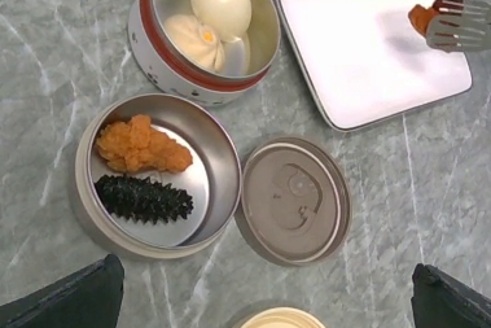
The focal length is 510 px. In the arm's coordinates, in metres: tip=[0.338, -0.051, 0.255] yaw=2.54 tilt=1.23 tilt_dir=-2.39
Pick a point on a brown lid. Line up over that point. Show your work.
Brown lid: at (294, 189)
Spot straight below the gripper: (92, 322)
Gap right in the image ≈ 0.159 m
Gap up in the image ≈ 0.126 m
Image right, in the arm's axes = (cos(yaw), sin(yaw)) = (cos(2.54), sin(2.54)) = (-0.824, 0.566)
Image up, in the arm's axes = (-sin(yaw), cos(yaw)) = (-0.566, -0.824)
Move = gap right · image right + gap up · image up = 0.159 · (-0.824, 0.566) + 0.126 · (-0.566, -0.824) = (-0.202, -0.014) m
New position = tip + move = (0.338, -0.051) + (-0.202, -0.014) = (0.136, -0.065) m
Length of the move = √((-0.202)² + (-0.014)²) = 0.202 m
Lined up already (within 0.02 m)? 0.202 ≥ 0.02, so no
